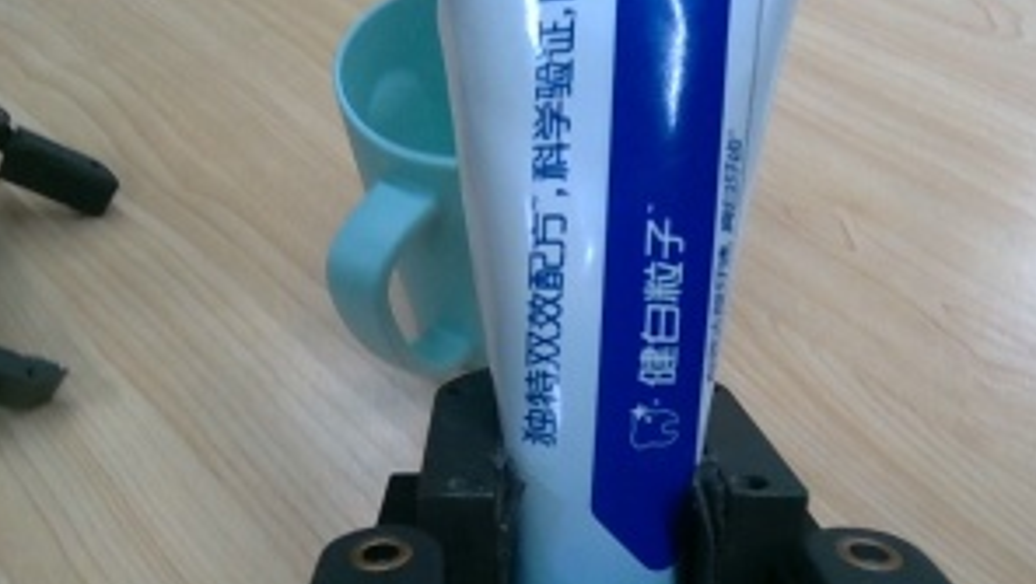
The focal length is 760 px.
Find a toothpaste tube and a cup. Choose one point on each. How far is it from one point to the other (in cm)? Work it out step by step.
Toothpaste tube: at (610, 64), depth ≈ 6.8 cm
Cup: at (425, 285), depth ≈ 20.7 cm
Gap in the image plane ≈ 3.2 cm
Depth gap = 20.7 - 6.8 = 13.9 cm
Total distance = √(gap in the image plane² + depth gap²) = √(3.2² + 13.9²) = 14.3 cm
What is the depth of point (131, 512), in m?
0.24
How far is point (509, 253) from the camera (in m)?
0.07
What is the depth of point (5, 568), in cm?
23.5
